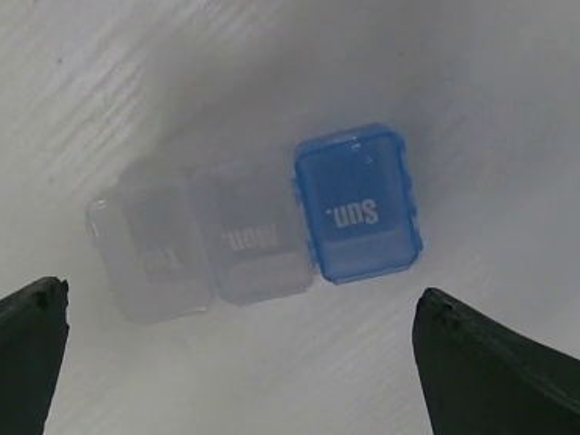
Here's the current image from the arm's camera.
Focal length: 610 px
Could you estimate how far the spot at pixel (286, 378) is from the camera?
around 0.206 m
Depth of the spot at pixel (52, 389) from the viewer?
around 0.137 m
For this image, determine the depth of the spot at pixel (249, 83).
around 0.169 m
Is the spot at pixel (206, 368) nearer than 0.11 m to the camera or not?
no
